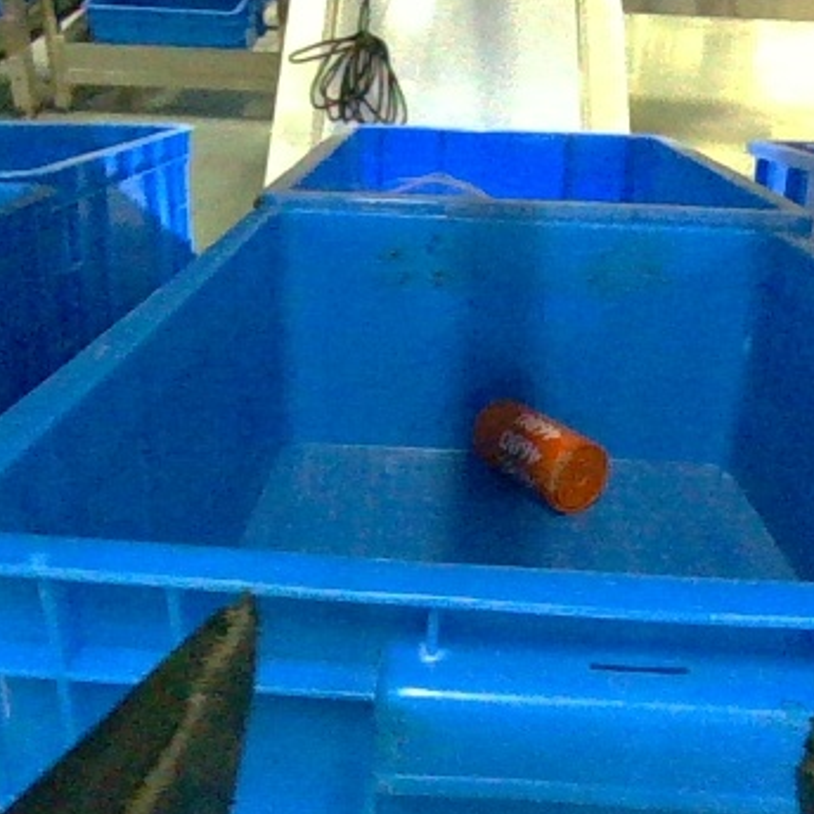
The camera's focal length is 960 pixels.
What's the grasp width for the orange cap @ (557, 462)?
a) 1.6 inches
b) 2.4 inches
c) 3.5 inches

a

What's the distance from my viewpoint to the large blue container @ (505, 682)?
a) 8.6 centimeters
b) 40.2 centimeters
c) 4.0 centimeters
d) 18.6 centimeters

d

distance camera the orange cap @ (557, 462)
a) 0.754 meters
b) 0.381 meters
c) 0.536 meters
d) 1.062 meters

c

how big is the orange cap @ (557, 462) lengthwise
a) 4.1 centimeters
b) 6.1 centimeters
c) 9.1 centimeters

c

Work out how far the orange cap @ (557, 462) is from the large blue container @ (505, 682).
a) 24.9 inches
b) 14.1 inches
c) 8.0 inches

b

